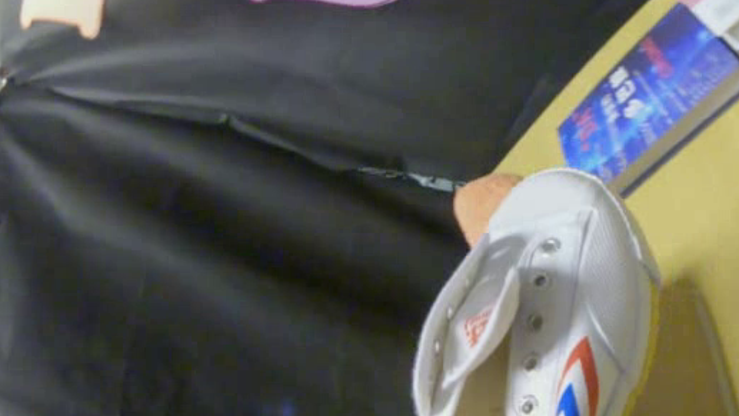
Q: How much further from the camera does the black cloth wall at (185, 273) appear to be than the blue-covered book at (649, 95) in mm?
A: by 431mm
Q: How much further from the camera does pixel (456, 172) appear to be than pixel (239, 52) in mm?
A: by 173mm
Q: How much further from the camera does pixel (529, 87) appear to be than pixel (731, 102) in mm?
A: by 483mm
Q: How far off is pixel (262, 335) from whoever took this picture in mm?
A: About 809mm.
